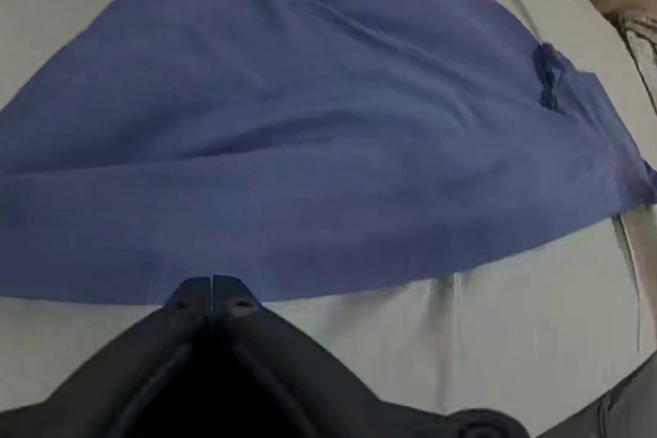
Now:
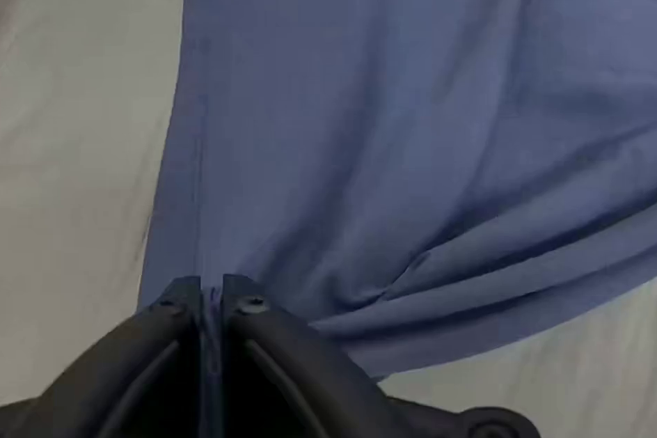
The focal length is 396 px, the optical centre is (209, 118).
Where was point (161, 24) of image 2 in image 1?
out of view
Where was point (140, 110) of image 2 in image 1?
out of view
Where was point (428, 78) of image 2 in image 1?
[129, 115]
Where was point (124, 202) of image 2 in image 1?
out of view
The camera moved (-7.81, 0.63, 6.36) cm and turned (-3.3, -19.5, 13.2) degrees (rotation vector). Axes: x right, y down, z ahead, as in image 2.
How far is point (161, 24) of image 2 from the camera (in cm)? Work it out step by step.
Match in image 1: out of view, so can't triangulate
Estimated depth ≈ 27.2 cm
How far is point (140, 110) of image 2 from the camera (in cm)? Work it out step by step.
Match in image 1: out of view, so can't triangulate
Estimated depth ≈ 22.9 cm
